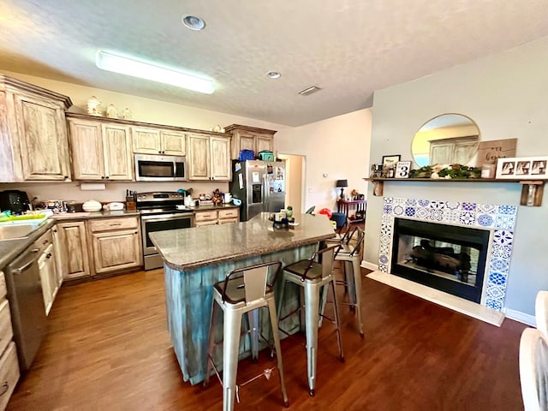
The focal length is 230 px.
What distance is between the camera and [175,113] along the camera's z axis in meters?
4.12

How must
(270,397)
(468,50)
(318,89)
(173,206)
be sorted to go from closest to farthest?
(270,397) → (468,50) → (318,89) → (173,206)

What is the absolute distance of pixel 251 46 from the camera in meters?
2.25

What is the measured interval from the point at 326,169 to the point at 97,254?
232 inches

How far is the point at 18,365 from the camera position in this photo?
1594 millimetres

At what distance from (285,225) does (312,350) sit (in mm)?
1036

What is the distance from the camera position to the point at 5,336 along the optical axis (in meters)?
1.45

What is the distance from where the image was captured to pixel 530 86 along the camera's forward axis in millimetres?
2229

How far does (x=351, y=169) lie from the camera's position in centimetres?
773

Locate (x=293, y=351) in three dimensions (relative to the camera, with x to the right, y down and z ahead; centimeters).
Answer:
(16, 125, 195)

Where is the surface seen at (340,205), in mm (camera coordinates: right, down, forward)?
(2208, 14, 7609)

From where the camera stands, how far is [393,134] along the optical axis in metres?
3.27

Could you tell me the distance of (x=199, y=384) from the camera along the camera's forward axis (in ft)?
5.36

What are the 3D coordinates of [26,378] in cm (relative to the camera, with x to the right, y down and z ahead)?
(-178, 125, 165)

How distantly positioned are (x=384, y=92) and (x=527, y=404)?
355 cm

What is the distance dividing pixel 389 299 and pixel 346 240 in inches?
38.0

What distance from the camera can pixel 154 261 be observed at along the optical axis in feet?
11.5

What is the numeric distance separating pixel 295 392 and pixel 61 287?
317 centimetres

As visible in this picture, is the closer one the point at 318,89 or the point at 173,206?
the point at 318,89

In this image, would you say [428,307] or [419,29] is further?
[428,307]

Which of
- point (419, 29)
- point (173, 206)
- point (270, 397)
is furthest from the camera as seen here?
point (173, 206)

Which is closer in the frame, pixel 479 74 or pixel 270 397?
pixel 270 397

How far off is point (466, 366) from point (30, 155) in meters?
4.76
